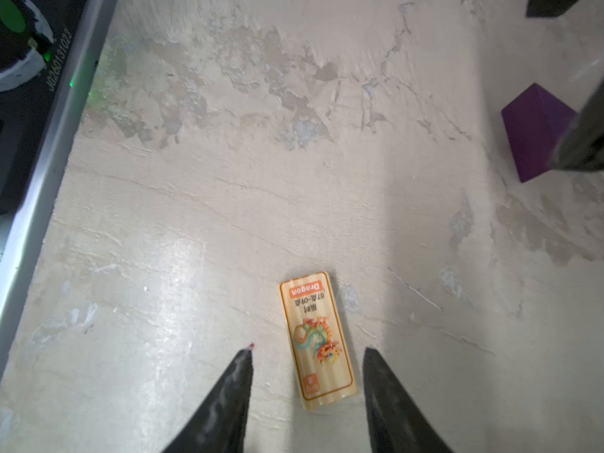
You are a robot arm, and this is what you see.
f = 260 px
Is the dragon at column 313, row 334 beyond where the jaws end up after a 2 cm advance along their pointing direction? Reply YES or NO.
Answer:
YES
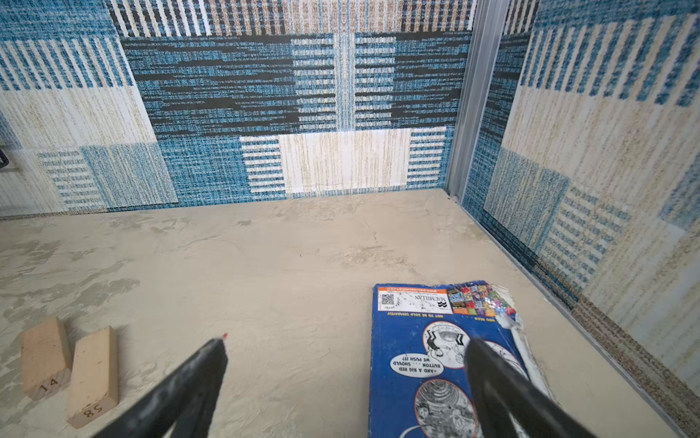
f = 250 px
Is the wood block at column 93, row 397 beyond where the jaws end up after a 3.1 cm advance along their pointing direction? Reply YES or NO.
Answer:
YES
